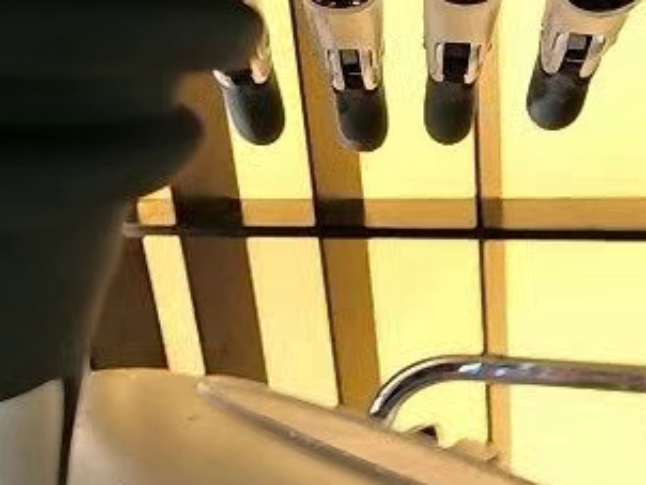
distance from camera to the point at (187, 39): 6.3 centimetres.
the point at (339, 477) distance from lens: 11.0 centimetres.
camera depth of the point at (364, 24): 15.4 centimetres.
closer to camera (the point at (490, 148) vs the point at (270, 421)): The point at (270, 421).
range to the point at (193, 56): 6.5 centimetres.
range the point at (339, 477) to the point at (187, 39): 7.5 centimetres.
the point at (212, 479) observed depth: 10.9 centimetres.
